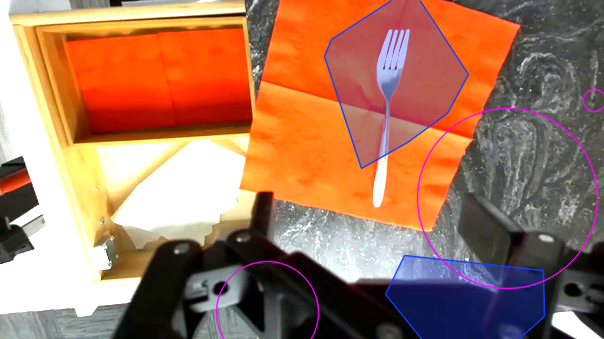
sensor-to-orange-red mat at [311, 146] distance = 39 centimetres.
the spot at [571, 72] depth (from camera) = 37 centimetres.
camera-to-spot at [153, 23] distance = 43 centimetres.
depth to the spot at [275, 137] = 38 centimetres.
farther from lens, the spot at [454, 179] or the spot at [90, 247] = The spot at [90, 247].
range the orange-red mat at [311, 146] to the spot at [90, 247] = 37 centimetres.
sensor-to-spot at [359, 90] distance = 37 centimetres.
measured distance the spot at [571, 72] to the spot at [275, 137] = 32 centimetres.
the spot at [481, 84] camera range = 37 centimetres.
